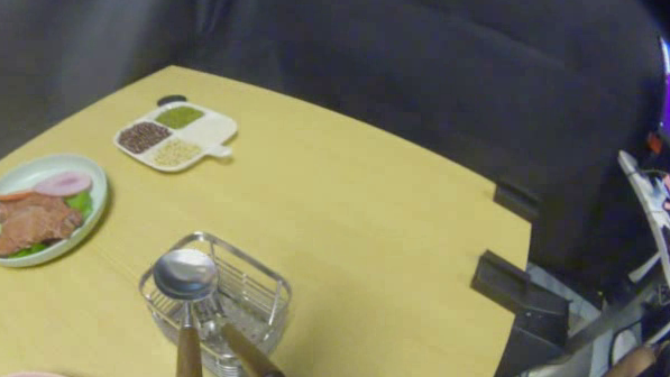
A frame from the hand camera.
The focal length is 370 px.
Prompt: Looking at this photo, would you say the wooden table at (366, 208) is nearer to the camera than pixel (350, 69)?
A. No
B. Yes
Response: B. Yes

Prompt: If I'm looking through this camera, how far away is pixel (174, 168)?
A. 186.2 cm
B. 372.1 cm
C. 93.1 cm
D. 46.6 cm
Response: D. 46.6 cm

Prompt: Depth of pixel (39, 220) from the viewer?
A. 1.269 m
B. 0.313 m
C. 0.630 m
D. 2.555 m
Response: B. 0.313 m

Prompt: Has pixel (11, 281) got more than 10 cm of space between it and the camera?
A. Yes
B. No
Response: A. Yes

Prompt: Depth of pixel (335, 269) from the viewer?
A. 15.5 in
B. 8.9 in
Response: A. 15.5 in

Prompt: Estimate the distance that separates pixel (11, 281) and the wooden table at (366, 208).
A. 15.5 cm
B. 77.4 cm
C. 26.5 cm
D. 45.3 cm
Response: D. 45.3 cm

